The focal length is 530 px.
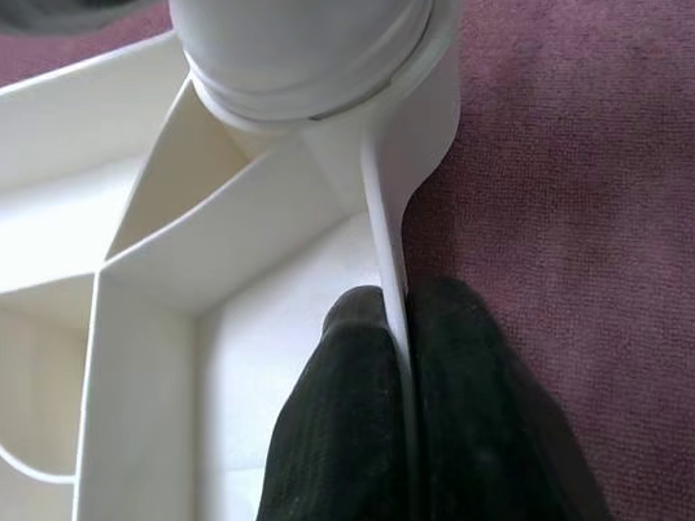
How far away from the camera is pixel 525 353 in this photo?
11.7 centimetres

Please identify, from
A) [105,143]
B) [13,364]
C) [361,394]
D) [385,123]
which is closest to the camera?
[361,394]

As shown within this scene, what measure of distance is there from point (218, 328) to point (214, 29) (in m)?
0.082

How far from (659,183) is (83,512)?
5.66 inches

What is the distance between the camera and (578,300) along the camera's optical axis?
0.118 m

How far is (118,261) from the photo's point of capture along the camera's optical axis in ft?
0.408

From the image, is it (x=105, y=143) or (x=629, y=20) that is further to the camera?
(x=105, y=143)

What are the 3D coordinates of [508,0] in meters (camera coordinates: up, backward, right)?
(0.079, -0.160, 0.049)

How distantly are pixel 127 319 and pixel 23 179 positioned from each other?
0.105 metres

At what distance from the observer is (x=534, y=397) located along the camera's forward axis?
60 millimetres

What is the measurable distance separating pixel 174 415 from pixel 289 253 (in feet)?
0.162

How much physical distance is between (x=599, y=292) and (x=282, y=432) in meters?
0.085

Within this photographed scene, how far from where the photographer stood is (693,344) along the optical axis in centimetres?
10.7

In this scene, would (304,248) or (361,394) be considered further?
(304,248)

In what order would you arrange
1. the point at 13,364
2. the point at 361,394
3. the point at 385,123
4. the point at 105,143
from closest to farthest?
the point at 361,394, the point at 385,123, the point at 13,364, the point at 105,143

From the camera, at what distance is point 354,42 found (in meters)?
0.083

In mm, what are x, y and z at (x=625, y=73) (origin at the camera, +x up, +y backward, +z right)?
(50, -139, 74)

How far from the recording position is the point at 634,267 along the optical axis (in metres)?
0.117

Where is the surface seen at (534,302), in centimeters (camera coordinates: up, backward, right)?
(-1.0, -12.1, 4.3)

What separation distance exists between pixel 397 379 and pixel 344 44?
0.171 feet

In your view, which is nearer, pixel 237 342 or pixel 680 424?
pixel 680 424

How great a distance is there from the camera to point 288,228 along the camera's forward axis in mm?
131

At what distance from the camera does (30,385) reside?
136mm
